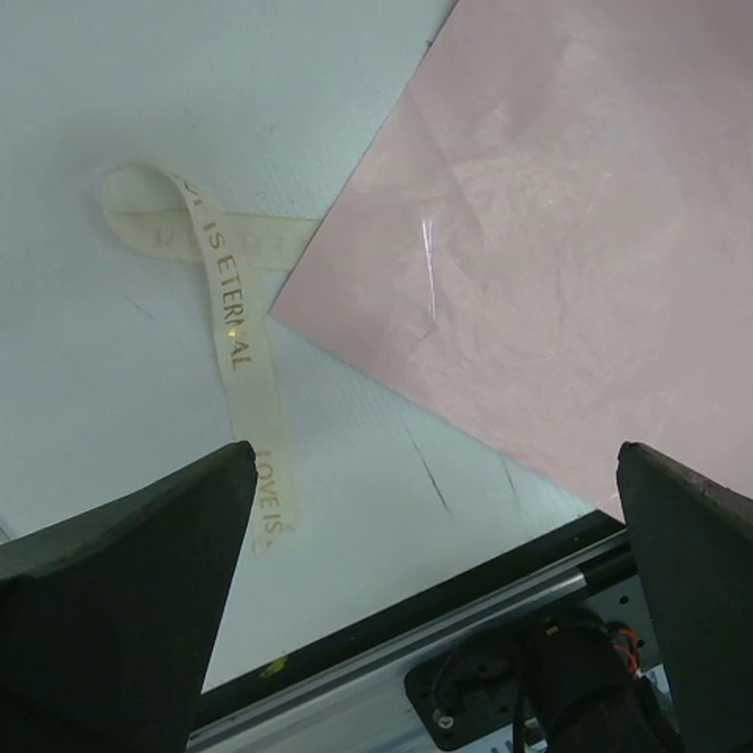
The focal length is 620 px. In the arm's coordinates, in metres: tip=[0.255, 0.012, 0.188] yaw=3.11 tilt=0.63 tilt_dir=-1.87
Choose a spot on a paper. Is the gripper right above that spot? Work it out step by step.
Paper: pixel (600, 239)
Going straight down, the gripper lands at: (376, 327)
Offset right in the image ~ 0.117 m
Offset up in the image ~ 0.043 m
Image right, in the arm's axes = (cos(yaw), sin(yaw)) = (cos(3.11), sin(3.11)) = (-1.000, 0.032)
Image up, in the arm's axes = (-sin(yaw), cos(yaw)) = (-0.032, -1.000)
Move = offset right * image right + offset up * image up = 0.117 * (-1.000, 0.032) + 0.043 * (-0.032, -1.000) = (-0.118, -0.039) m
New position = tip + move = (0.255, 0.012) + (-0.118, -0.039) = (0.137, -0.027) m
Length of the move = sqrt((-0.118)**2 + (-0.039)**2) = 0.124 m
Lined up (within 0.02 m)? 0.124 >= 0.02, so no
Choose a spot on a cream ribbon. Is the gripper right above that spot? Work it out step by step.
Cream ribbon: pixel (234, 243)
Going straight down, the gripper lands at: (376, 327)
Offset right in the image ~ -0.065 m
Offset up in the image ~ 0.043 m
Image right, in the arm's axes = (cos(yaw), sin(yaw)) = (cos(3.11), sin(3.11)) = (-1.000, 0.032)
Image up, in the arm's axes = (-sin(yaw), cos(yaw)) = (-0.032, -1.000)
Move = offset right * image right + offset up * image up = -0.065 * (-1.000, 0.032) + 0.043 * (-0.032, -1.000) = (0.064, -0.045) m
New position = tip + move = (0.255, 0.012) + (0.064, -0.045) = (0.319, -0.033) m
Length of the move = sqrt(0.064**2 + (-0.045)**2) = 0.078 m
Lined up (within 0.02 m)? 0.078 >= 0.02, so no
